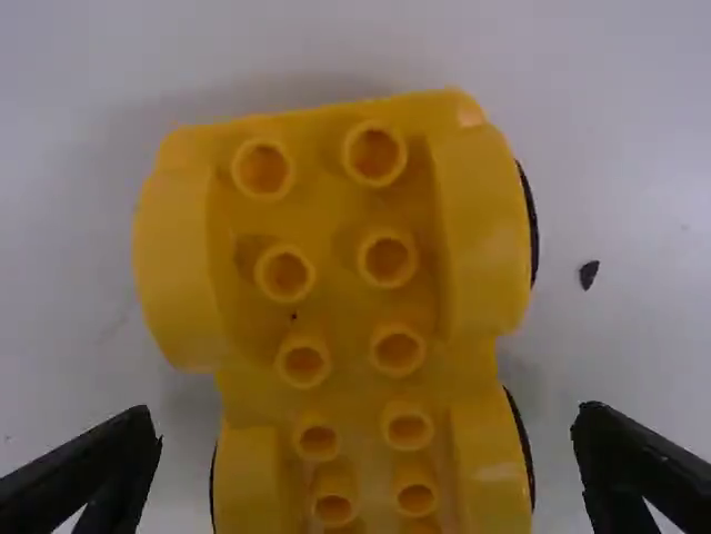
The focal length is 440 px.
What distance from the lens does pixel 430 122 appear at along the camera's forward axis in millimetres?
64

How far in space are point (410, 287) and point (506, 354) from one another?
1.81 inches

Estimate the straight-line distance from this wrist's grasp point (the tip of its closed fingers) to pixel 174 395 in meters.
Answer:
0.047

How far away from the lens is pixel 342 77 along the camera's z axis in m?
0.082

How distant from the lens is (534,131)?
0.086 meters

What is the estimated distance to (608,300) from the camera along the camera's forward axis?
98 millimetres

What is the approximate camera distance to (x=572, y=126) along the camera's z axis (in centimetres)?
8.6

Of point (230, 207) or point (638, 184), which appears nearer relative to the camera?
point (230, 207)

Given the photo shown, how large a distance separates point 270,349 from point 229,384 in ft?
0.035

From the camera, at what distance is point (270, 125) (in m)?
0.065

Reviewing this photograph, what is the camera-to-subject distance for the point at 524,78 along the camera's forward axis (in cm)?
8.3

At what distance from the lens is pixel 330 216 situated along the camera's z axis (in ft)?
0.218

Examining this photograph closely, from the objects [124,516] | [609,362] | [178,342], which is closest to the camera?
[178,342]

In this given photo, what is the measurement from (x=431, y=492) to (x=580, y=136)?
0.074 metres

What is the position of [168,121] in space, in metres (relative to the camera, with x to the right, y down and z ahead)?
(-0.038, -0.029, 0.083)

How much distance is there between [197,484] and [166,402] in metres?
0.026

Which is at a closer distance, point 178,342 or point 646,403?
point 178,342

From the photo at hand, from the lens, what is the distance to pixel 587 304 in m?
0.098

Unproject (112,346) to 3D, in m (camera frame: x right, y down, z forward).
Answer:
(-0.058, 0.017, 0.098)

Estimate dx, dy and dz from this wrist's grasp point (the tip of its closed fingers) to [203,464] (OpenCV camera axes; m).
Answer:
(-0.041, 0.015, 0.015)

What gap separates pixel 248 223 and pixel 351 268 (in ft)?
0.056

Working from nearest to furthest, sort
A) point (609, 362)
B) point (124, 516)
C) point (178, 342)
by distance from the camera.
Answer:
point (178, 342)
point (124, 516)
point (609, 362)

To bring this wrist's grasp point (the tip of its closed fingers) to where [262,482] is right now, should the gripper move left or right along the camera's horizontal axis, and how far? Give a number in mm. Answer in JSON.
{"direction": "left", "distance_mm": 18}

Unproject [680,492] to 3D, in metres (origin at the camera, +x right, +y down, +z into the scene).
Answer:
(0.047, 0.033, 0.064)
